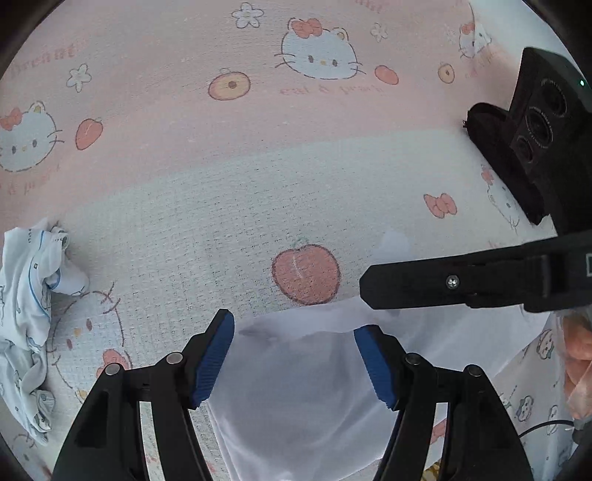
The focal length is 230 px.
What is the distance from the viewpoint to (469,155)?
0.995 ft

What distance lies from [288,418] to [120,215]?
26.7 centimetres

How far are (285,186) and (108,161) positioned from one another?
0.279 meters

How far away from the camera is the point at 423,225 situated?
22.5cm

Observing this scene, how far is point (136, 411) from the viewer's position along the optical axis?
0.056 meters

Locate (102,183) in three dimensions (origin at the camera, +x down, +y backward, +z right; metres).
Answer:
(-0.092, -0.222, -0.264)

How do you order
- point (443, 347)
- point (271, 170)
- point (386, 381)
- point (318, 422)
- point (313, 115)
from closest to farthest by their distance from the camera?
1. point (386, 381)
2. point (318, 422)
3. point (443, 347)
4. point (271, 170)
5. point (313, 115)

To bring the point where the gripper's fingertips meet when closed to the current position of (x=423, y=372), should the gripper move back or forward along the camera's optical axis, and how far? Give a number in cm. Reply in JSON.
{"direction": "back", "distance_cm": 6.5}

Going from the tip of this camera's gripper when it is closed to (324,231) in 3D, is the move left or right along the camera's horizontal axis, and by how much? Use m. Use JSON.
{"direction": "right", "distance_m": 0.030}

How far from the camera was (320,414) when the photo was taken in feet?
0.468

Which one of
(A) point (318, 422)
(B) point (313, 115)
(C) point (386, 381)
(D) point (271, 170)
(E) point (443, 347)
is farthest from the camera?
(B) point (313, 115)

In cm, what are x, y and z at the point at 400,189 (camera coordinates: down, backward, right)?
(-7.2, -24.4, 13.0)

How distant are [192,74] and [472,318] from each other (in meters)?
0.528

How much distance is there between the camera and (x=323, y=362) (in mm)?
160

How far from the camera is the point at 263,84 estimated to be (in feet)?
1.006

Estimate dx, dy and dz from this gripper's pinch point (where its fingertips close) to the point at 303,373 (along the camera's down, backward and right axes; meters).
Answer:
(0.060, -0.025, 0.009)

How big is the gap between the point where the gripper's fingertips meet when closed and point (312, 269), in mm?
70

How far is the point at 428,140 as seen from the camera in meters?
0.301

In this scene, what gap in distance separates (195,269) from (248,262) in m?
0.049

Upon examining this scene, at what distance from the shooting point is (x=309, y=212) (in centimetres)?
22.0

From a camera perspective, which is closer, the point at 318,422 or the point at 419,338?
the point at 318,422

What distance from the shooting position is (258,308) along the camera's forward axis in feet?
0.586

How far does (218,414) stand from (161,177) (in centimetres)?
25.4

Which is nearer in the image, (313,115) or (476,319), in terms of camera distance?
(476,319)

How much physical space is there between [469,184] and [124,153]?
0.532 meters

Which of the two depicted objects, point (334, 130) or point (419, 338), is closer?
point (419, 338)

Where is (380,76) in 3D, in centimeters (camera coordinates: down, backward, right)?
(-40.3, -38.5, 20.5)
